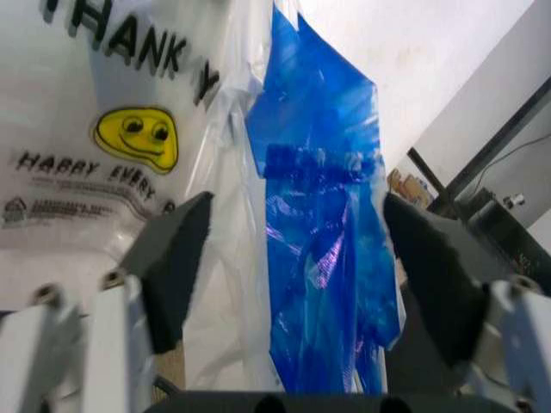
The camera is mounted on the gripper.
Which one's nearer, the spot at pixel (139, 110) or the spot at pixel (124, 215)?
the spot at pixel (139, 110)
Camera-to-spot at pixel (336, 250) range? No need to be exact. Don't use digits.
six inches
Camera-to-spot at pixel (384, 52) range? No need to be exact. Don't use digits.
seventeen inches
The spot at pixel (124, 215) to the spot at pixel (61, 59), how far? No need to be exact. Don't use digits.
seven inches
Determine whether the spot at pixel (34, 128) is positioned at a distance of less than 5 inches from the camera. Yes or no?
no
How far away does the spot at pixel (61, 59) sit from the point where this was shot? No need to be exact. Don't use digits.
ten inches
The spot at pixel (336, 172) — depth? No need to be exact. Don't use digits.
six inches
